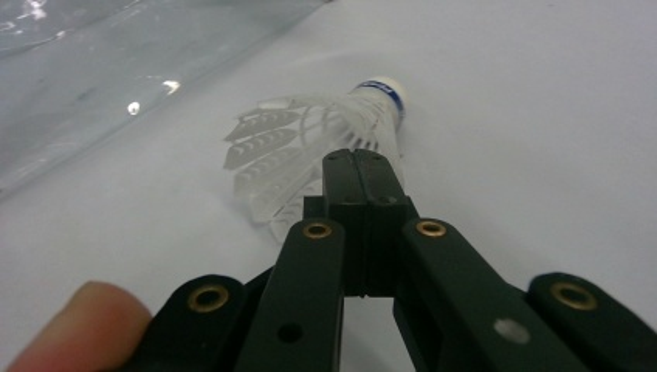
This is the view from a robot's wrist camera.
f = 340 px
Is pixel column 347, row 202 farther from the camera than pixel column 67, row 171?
No.
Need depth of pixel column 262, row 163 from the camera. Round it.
Roughly 6in.
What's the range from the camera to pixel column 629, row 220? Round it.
Roughly 5in.
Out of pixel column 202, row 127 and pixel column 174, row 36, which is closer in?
Pixel column 202, row 127.
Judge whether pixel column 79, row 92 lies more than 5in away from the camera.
Yes.
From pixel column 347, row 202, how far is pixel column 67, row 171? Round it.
Roughly 6in.
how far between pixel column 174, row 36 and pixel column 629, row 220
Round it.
Roughly 10in.
